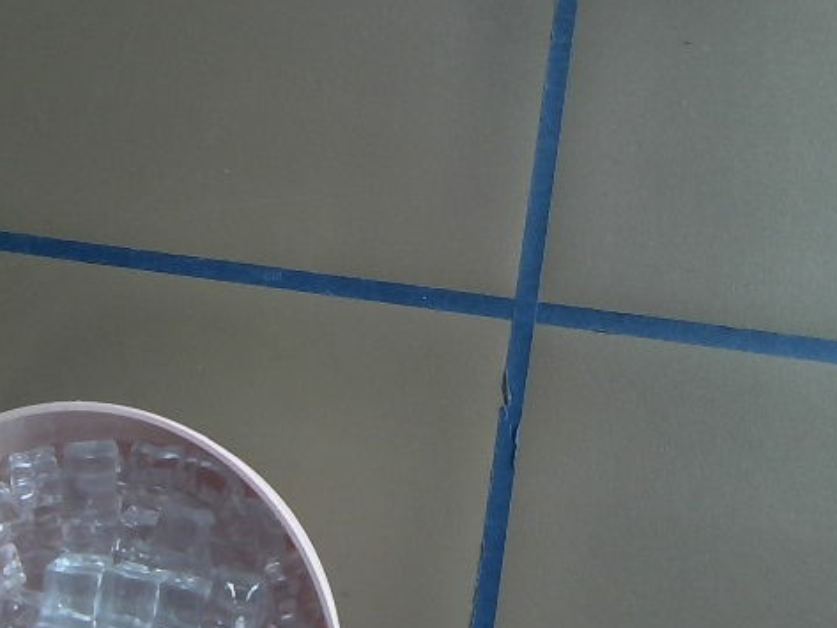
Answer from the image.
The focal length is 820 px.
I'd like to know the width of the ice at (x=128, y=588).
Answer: The estimated width of the ice at (x=128, y=588) is 0.024 m.
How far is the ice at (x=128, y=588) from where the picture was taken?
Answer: The ice at (x=128, y=588) is at a depth of 0.331 m.
